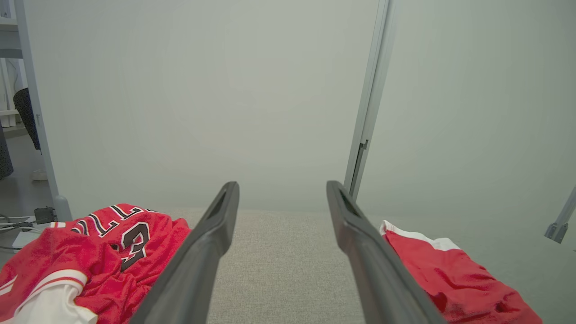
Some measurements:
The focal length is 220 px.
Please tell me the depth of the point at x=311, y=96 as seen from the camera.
68.2 cm.
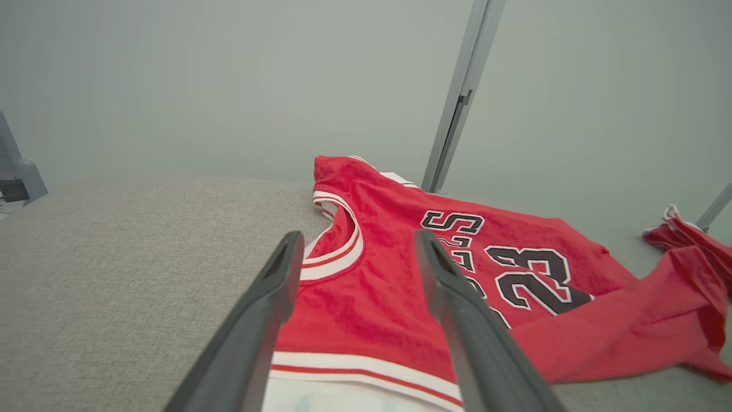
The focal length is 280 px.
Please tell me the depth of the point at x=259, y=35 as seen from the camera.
53.0 cm.
